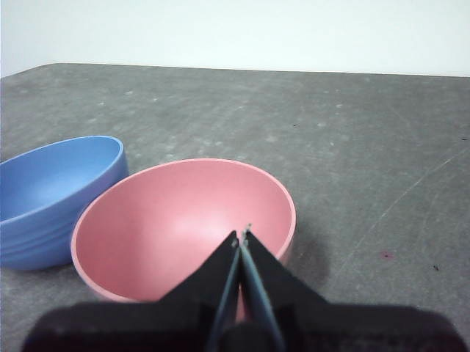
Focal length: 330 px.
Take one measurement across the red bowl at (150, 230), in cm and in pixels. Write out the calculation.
Actual span: about 14.5 cm
Edges: (73, 258), (287, 192)
Span in pixels = sqrt((287 - 73)^2 + (258 - 192)^2) = 224 px
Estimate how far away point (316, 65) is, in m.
0.733
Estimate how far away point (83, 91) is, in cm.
70.8
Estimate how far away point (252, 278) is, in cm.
9.6
